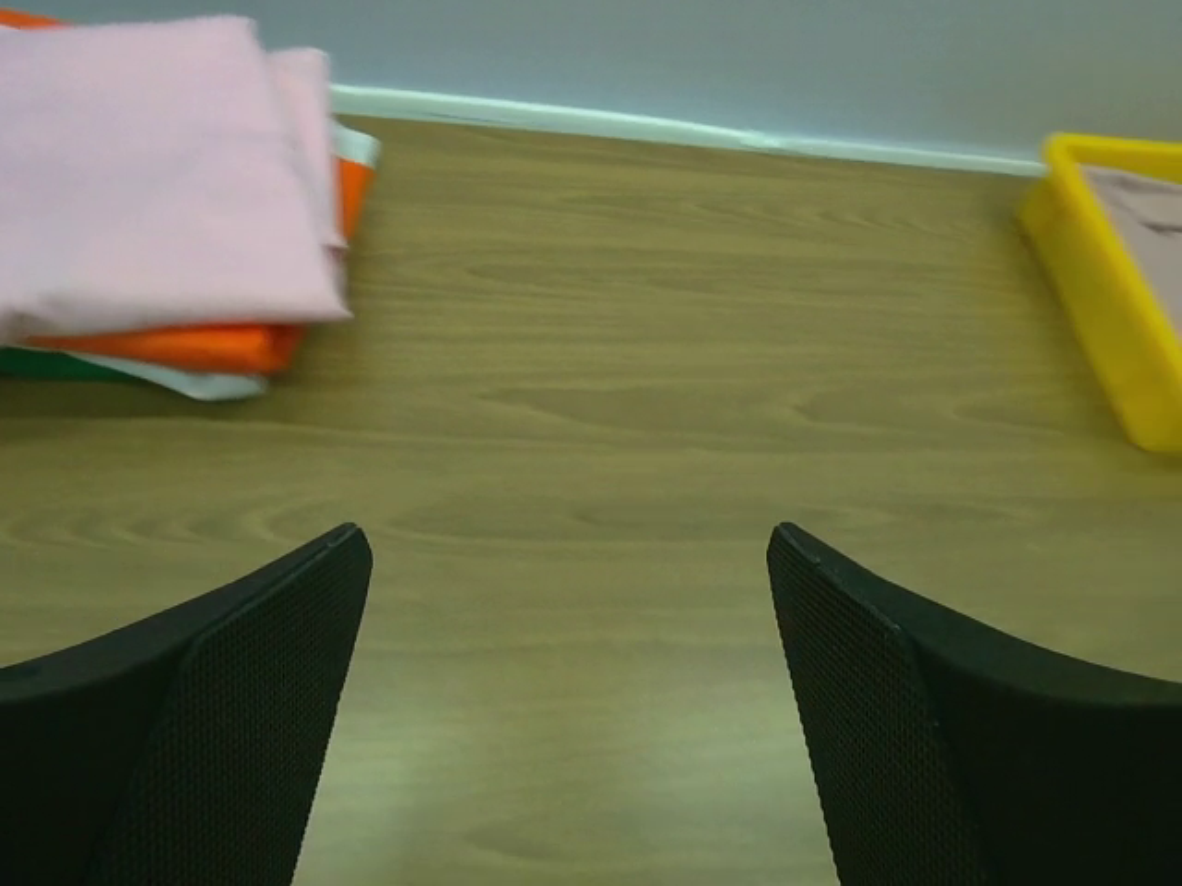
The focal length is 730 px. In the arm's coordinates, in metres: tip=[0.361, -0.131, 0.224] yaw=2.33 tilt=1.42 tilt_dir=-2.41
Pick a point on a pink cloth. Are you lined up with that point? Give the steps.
Pink cloth: at (161, 203)
Where the gripper would land if it went straight down: (512, 728)
Error right in the picture ~ -0.184 m
Error up in the picture ~ 0.219 m
Picture right, in the arm's axes = (cos(yaw), sin(yaw)) = (cos(2.33), sin(2.33)) = (-0.688, 0.725)
Picture up, in the arm's axes = (-sin(yaw), cos(yaw)) = (-0.725, -0.688)
Move = error right * picture right + error up * picture up = -0.184 * (-0.688, 0.725) + 0.219 * (-0.725, -0.688) = (-0.032, -0.284) m
Target = tip + move = (0.361, -0.131) + (-0.032, -0.284) = (0.329, -0.415) m
Length of the move = sqrt((-0.032)**2 + (-0.284)**2) = 0.286 m
Lined up (within 0.02 m)? 0.286 >= 0.02, so no
